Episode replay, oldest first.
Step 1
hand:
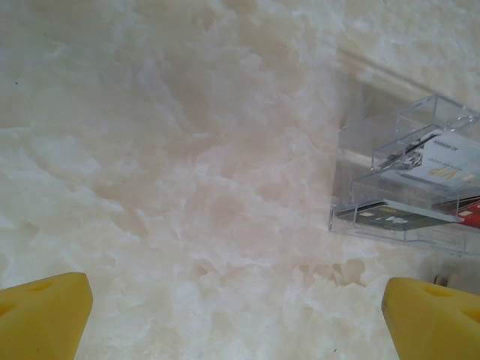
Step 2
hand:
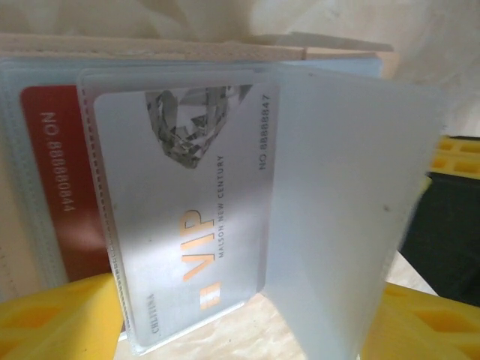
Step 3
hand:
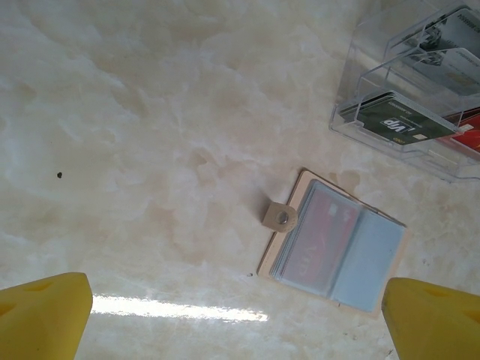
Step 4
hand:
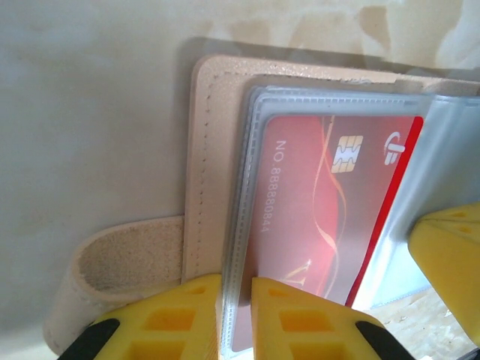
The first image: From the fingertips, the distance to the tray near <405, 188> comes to 23.2 cm.
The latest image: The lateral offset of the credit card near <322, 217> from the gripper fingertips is 2.6 cm to the right.
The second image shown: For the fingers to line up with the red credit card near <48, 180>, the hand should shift 5.1 cm to the left.
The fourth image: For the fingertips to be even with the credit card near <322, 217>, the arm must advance 0.8 cm.
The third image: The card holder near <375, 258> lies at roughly 30.2 cm from the camera.
